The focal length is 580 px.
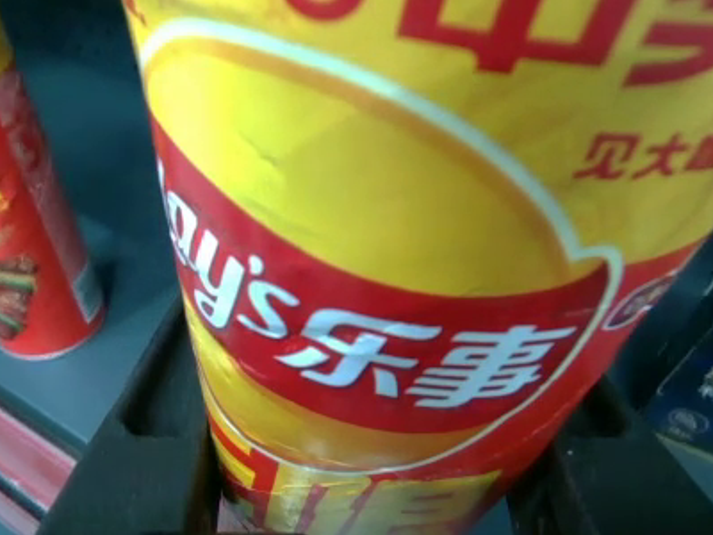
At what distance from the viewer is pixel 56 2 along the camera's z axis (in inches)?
21.24

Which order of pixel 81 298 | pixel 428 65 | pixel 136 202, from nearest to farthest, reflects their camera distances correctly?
pixel 428 65
pixel 81 298
pixel 136 202

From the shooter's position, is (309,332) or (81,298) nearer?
(309,332)

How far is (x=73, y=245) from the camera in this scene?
0.301 m

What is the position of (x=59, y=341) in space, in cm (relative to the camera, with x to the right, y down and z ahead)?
(-16.8, 4.2, 32.0)

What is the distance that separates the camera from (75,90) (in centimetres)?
54.0

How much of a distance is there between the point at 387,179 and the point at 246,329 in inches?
0.98

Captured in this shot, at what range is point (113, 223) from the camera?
41.9cm

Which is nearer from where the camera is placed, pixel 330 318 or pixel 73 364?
pixel 330 318

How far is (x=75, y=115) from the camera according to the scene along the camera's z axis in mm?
516

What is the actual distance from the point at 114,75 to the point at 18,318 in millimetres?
343

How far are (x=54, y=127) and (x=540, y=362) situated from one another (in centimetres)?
53.9

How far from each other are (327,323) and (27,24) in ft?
2.179

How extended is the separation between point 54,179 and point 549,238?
28.2 cm

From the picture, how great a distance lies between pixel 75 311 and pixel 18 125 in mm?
113

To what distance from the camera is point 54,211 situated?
0.915 feet

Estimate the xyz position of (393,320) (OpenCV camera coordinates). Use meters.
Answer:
(0.004, 0.005, 0.057)

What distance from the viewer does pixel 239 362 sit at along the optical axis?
0.067 metres

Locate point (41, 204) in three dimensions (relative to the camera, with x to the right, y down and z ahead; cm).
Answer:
(-15.0, -3.0, 27.0)

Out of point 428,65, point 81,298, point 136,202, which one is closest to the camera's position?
point 428,65

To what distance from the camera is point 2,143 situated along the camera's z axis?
0.787 ft

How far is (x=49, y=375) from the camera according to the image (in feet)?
1.042
